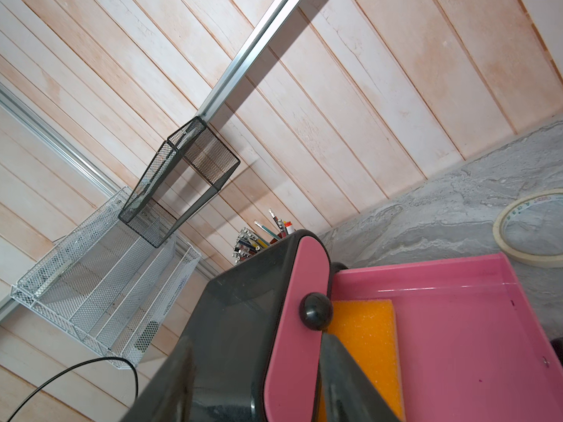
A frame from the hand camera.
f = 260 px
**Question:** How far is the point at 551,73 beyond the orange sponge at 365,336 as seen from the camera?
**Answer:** 4.5 inches

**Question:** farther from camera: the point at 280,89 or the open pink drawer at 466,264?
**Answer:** The point at 280,89

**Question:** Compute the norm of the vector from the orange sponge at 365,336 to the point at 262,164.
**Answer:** 17.5 inches

